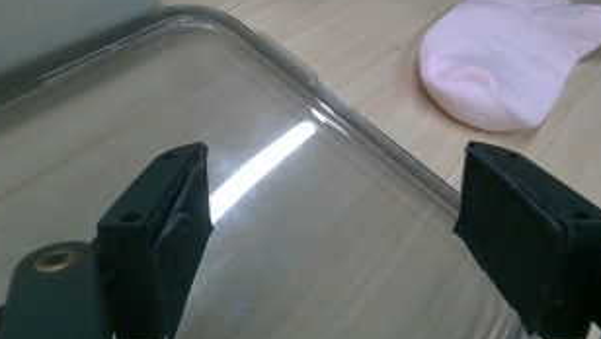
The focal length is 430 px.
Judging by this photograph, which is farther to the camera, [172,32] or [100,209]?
[172,32]

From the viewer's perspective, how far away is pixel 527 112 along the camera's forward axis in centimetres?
21.6

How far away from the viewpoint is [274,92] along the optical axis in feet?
0.628

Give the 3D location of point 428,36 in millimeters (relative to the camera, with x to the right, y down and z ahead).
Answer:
(71, -75, 232)

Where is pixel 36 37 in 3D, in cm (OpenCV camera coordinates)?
(-10.2, -5.1, 15.8)

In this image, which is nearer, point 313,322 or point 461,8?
point 313,322

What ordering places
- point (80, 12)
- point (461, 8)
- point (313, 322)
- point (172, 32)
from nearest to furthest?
point (313, 322), point (80, 12), point (172, 32), point (461, 8)

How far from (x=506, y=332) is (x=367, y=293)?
0.165ft

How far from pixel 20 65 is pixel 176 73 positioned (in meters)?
0.060

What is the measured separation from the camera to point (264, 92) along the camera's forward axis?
7.48 inches

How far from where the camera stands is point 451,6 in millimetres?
270

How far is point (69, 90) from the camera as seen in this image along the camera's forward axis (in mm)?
166

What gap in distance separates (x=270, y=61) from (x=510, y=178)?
150 millimetres

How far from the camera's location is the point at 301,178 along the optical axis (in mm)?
171

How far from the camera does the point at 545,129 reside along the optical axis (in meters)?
0.225

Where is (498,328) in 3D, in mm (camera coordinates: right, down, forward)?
(70, 56, 153)

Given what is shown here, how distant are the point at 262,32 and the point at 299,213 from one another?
10.3cm

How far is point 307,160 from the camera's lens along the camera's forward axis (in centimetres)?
17.6

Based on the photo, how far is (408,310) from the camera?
0.152 m

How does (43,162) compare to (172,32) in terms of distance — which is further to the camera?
(172,32)

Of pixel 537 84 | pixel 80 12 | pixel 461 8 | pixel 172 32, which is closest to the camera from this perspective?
pixel 80 12

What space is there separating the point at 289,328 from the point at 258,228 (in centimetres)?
3.5

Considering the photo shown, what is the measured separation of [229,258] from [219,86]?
0.078 metres
